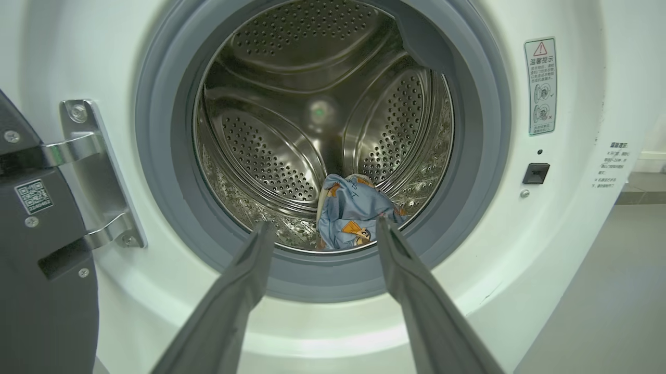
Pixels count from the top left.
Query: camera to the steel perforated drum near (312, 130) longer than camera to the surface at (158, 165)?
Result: Yes
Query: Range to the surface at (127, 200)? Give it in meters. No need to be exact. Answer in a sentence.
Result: The camera is separated from the surface at (127, 200) by 0.22 meters.
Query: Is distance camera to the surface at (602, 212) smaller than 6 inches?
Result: No
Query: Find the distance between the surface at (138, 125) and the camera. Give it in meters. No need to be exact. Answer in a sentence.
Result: The depth of the surface at (138, 125) is 0.20 meters.
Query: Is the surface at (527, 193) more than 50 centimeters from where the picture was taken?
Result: No
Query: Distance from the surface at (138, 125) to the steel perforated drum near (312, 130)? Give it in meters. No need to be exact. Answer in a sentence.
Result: From the steel perforated drum near (312, 130) to the surface at (138, 125) it is 0.37 meters.
